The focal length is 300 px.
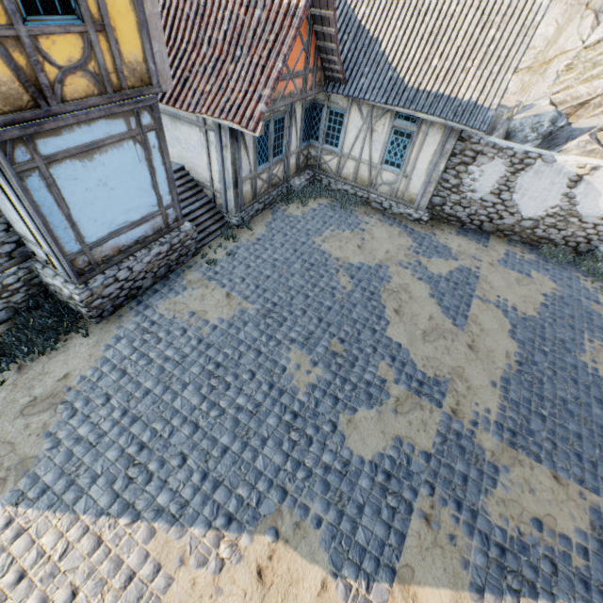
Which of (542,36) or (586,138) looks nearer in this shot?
(586,138)

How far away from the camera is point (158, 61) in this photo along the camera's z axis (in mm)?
5906

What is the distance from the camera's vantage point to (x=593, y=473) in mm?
5891

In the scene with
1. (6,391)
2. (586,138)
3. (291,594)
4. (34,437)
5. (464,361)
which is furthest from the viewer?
(586,138)

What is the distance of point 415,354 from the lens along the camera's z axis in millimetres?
7348

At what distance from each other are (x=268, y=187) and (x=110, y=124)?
573 cm

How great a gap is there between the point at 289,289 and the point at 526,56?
32.5 meters

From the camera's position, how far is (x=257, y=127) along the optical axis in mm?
7004

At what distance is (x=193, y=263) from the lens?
342 inches

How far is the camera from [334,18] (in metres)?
7.63

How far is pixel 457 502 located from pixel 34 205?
892 cm

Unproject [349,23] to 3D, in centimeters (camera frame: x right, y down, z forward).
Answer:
(153, -892, 966)

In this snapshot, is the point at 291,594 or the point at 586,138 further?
the point at 586,138

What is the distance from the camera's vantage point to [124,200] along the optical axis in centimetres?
650

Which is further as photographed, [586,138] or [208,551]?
[586,138]

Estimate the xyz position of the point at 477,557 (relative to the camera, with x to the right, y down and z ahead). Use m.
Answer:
(2.82, 4.10, 4.83)

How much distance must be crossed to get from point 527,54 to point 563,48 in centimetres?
341

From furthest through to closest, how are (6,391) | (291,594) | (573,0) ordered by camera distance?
1. (573,0)
2. (6,391)
3. (291,594)

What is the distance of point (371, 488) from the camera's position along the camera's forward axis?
5332 millimetres

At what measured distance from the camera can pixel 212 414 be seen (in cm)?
591

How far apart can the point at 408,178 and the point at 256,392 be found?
29.5 ft

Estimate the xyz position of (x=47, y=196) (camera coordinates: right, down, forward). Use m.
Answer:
(-4.41, -1.83, 5.24)

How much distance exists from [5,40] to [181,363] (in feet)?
18.5
